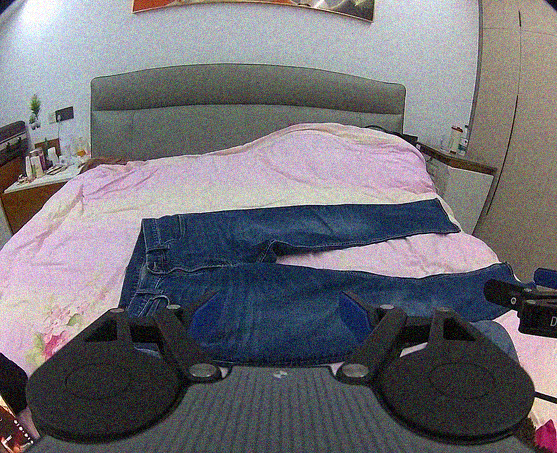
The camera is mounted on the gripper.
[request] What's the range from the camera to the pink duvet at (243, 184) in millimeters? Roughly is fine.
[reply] 881 mm.
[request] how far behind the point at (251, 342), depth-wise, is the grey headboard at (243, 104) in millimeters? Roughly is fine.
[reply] 845 mm.
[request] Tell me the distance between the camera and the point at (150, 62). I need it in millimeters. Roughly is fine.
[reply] 1093 mm.
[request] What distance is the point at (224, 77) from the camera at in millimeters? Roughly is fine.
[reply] 1150 mm.
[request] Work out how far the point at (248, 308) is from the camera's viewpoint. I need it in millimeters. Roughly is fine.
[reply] 451 mm.
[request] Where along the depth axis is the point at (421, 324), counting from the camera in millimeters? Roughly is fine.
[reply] 85 mm.
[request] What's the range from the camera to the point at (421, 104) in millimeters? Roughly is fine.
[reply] 1497 mm.
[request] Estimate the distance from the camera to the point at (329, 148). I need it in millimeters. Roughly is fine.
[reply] 1125 mm.
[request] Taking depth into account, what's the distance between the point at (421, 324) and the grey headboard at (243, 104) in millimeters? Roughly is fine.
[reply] 1375 mm.
